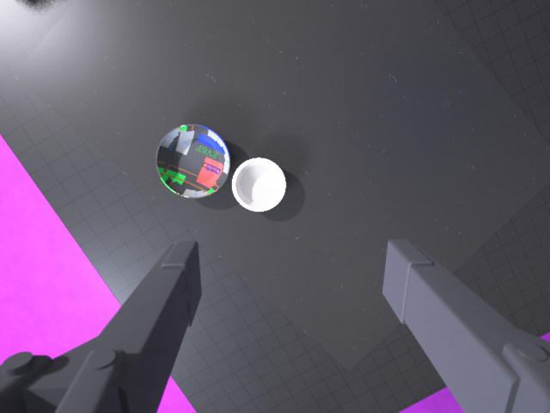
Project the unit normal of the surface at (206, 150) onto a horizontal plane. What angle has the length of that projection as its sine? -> 0°
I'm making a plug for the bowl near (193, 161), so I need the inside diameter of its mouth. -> 3.3 inches
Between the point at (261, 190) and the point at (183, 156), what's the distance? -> 4.1 inches
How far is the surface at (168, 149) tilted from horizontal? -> 47°
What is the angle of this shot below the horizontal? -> 79°
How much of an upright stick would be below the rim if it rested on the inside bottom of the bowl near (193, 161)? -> 0.8 inches
